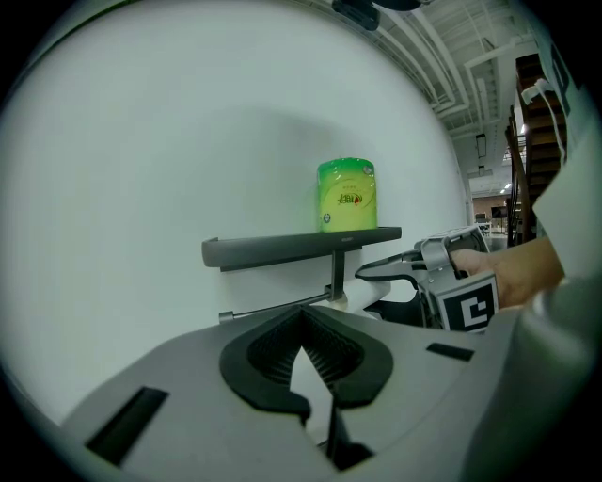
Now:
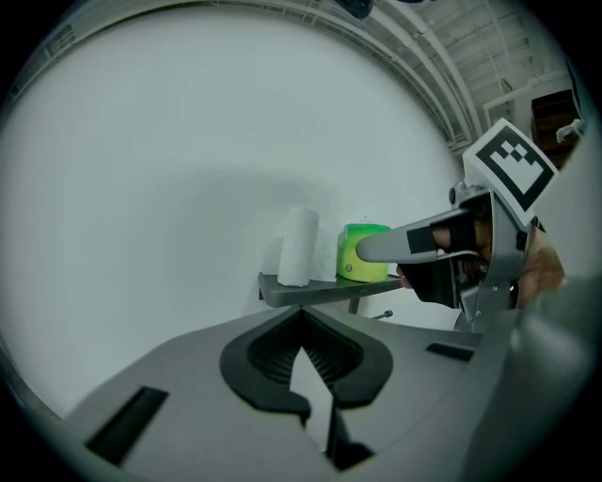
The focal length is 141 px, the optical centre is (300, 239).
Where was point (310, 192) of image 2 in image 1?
[269, 136]
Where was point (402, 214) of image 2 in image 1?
[388, 163]
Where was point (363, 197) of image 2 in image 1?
[338, 141]
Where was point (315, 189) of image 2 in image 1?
[275, 133]
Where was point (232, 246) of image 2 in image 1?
[179, 209]
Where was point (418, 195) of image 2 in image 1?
[404, 145]
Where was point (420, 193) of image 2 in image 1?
[407, 144]
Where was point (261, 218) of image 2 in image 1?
[210, 172]
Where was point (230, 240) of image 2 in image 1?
[176, 203]
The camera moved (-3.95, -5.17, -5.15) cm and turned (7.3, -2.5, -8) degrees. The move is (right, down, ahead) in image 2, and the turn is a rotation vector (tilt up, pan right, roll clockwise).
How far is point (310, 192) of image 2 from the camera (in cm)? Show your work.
Same point in image 1: (269, 136)
Lens distortion: too large to triangulate
Depth ≈ 26.9 cm
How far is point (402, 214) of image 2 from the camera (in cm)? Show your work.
Same point in image 1: (388, 163)
Lens distortion: too large to triangulate
Depth ≈ 38.9 cm
